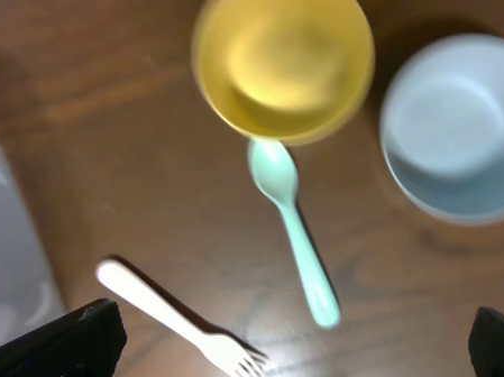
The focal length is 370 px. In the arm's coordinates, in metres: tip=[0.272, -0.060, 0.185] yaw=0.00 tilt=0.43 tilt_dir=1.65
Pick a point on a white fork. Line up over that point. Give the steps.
White fork: at (235, 359)
Going straight down, the gripper lands at: (301, 243)
Error right in the image: about -0.054 m
Error up in the image: about -0.097 m
Image right, in the arm's axes = (cos(yaw), sin(yaw)) = (cos(0.00), sin(0.00)) = (1.000, 0.000)
Image up, in the arm's axes = (-sin(yaw), cos(yaw)) = (0.000, 1.000)
Move = error right * image right + error up * image up = -0.054 * (1.000, 0.000) + (-0.097) * (0.000, 1.000) = (-0.054, -0.097) m
Goal = tip + move = (0.272, -0.060) + (-0.054, -0.097) = (0.218, -0.157) m
Length of the move = sqrt((-0.054)^2 + (-0.097)^2) = 0.111 m
Already lined up (within 0.02 m)? 0.111 >= 0.02, so no
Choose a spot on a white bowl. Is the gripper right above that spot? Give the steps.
White bowl: at (475, 138)
Going straight down, the gripper lands at: (301, 243)
Error right in the image: about 0.135 m
Error up in the image: about 0.083 m
Image right, in the arm's axes = (cos(yaw), sin(yaw)) = (cos(0.00), sin(0.00)) = (1.000, 0.000)
Image up, in the arm's axes = (-sin(yaw), cos(yaw)) = (0.000, 1.000)
Move = error right * image right + error up * image up = 0.135 * (1.000, 0.000) + 0.083 * (0.000, 1.000) = (0.135, 0.083) m
Goal = tip + move = (0.272, -0.060) + (0.135, 0.083) = (0.407, 0.023) m
Length of the move = sqrt(0.135^2 + 0.083^2) = 0.158 m
Lined up (within 0.02 m)? 0.158 >= 0.02, so no
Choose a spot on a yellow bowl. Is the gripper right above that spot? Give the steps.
Yellow bowl: at (283, 57)
Going straight down, the gripper lands at: (301, 243)
Error right in the image: about -0.015 m
Error up in the image: about 0.147 m
Image right, in the arm's axes = (cos(yaw), sin(yaw)) = (cos(0.00), sin(0.00)) = (1.000, 0.000)
Image up, in the arm's axes = (-sin(yaw), cos(yaw)) = (0.000, 1.000)
Move = error right * image right + error up * image up = -0.015 * (1.000, 0.000) + 0.147 * (0.000, 1.000) = (-0.015, 0.147) m
Goal = tip + move = (0.272, -0.060) + (-0.015, 0.147) = (0.257, 0.087) m
Length of the move = sqrt((-0.015)^2 + 0.147^2) = 0.148 m
Lined up (within 0.02 m)? 0.148 >= 0.02, so no
